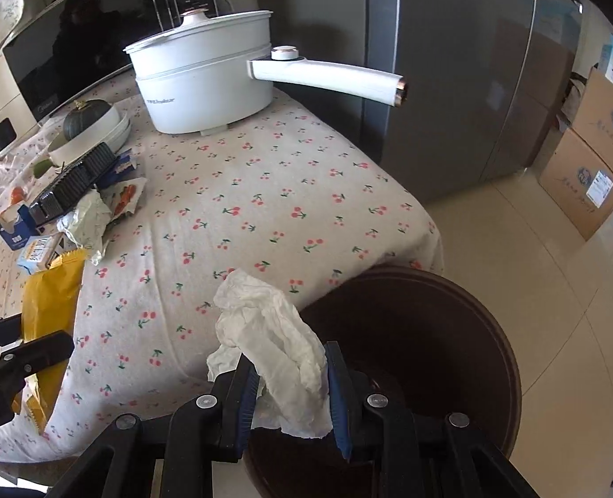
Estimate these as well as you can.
The grey fridge at pixel column 467, row 80 closer than the spot at column 384, row 309? Format: JSON

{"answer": false}

I'm trying to figure out how much farther back the crumpled white tissue at pixel column 277, row 336 is than the spot at column 399, row 453. Any idea? (in mm) Format: JSON

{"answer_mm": 56}

Checking: how far is the dark round bin at pixel column 444, row 324 from my camera right now? (in mm) Format: JSON

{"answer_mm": 254}

Could you estimate how far the spot at column 186, row 206 is from the camera? (in mm) Format: JSON

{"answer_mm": 273}

